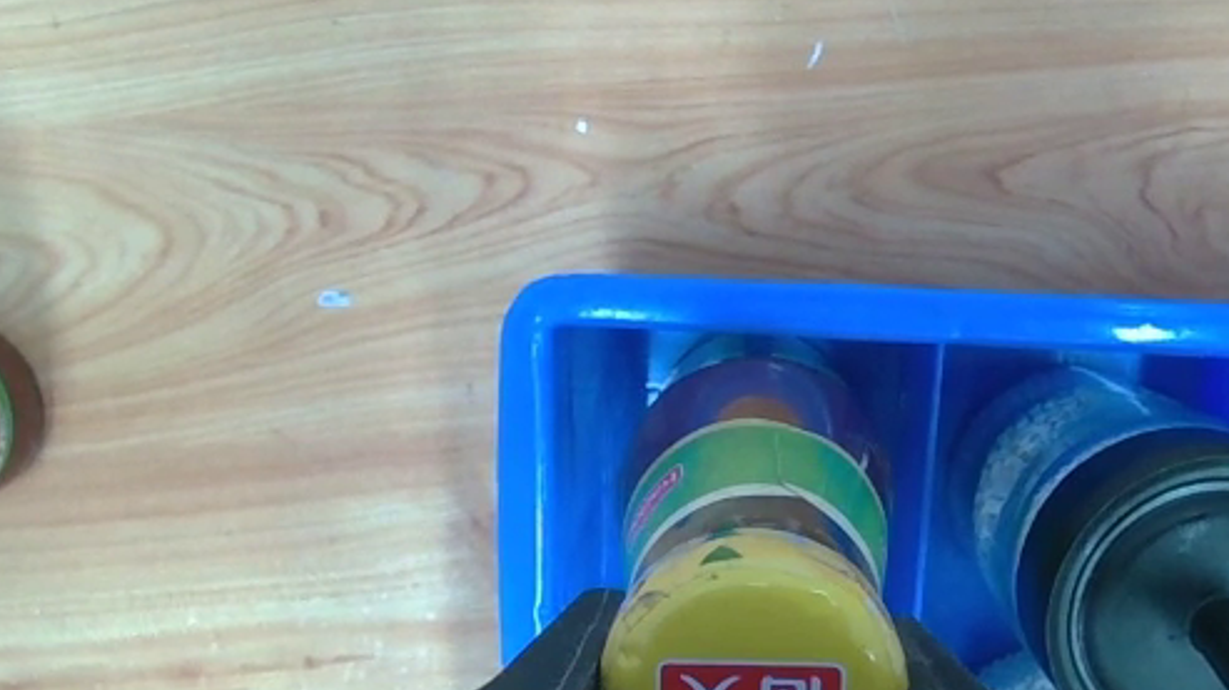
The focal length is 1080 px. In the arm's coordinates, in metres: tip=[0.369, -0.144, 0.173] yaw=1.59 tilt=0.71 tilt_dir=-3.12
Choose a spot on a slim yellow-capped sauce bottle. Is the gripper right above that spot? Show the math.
Slim yellow-capped sauce bottle: pixel (759, 484)
Where the gripper would land: (751, 628)
Offset right in the image ≈ 0.000 m
Offset up in the image ≈ 0.022 m
Image right, in the arm's axes = (cos(yaw), sin(yaw)) = (cos(1.59), sin(1.59)) = (-0.019, 1.000)
Image up, in the arm's axes = (-sin(yaw), cos(yaw)) = (-1.000, -0.019)
Move = offset right × image right + offset up × image up = 0.000 × (-0.019, 1.000) + 0.022 × (-1.000, -0.019) = (-0.022, 0.000) m
Goal = tip + move = (0.369, -0.144) + (-0.022, 0.000) = (0.347, -0.144) m
Distance to move = √((-0.022)² + 0.000²) = 0.022 m
Lined up (within 0.02 m)? 0.022 ≥ 0.02, so no
